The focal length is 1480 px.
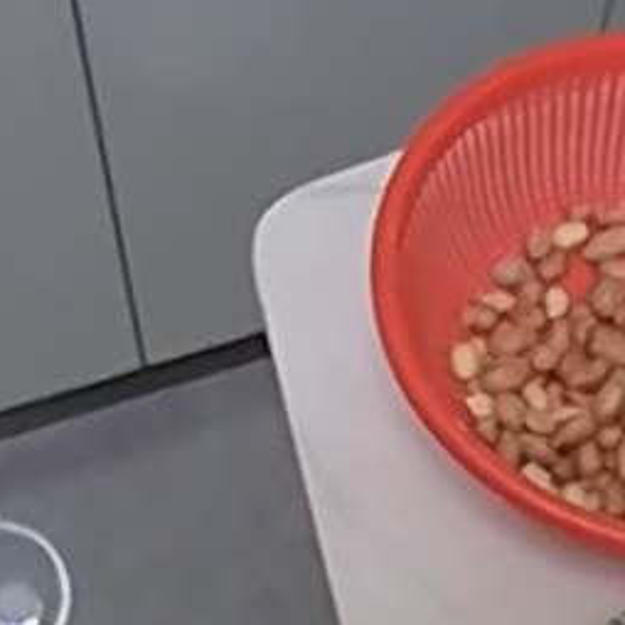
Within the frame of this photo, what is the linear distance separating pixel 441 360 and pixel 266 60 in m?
0.600

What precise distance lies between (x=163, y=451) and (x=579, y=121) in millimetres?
838

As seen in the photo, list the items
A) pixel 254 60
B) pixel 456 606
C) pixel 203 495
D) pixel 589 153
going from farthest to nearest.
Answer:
pixel 203 495, pixel 254 60, pixel 589 153, pixel 456 606

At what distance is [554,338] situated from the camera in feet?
1.542

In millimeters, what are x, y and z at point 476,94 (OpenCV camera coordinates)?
(51, -68, 464)

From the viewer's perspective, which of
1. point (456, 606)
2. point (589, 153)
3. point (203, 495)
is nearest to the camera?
point (456, 606)

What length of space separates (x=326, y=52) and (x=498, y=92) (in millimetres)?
590

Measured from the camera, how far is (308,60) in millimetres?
1048

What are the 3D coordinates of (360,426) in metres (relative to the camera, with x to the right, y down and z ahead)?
(0.016, 0.037, 0.476)

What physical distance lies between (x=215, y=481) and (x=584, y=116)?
2.722 feet

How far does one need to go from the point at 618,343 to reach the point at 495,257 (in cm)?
5.7

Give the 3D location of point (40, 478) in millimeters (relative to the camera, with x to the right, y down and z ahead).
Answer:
(-236, 145, 1292)

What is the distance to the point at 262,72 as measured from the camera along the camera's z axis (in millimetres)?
1046

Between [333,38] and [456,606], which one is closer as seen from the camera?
[456,606]

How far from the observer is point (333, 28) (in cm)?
102.7

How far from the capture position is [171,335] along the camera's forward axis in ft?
4.081

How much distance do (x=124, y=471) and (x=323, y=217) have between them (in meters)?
0.825

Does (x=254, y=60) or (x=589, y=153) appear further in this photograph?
(x=254, y=60)

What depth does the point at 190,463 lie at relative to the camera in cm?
129.1

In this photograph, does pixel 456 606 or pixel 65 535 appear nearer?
pixel 456 606

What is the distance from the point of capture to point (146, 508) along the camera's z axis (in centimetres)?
129.6

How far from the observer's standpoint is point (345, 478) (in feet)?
1.523

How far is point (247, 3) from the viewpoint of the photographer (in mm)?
992
